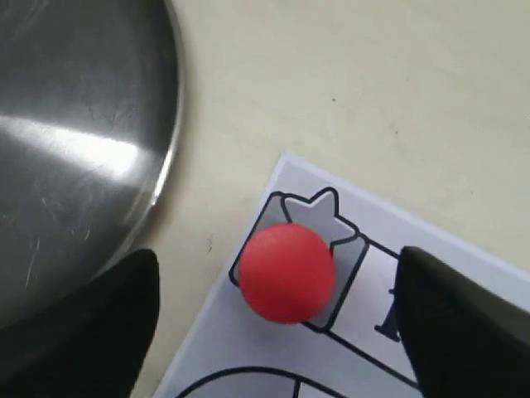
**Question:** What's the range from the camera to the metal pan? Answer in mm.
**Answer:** 218 millimeters

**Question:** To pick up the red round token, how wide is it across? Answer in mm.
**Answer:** 33 millimeters

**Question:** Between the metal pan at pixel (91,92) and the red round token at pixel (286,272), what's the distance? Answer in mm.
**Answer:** 148 millimeters

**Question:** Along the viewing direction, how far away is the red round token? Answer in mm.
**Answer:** 142 millimeters

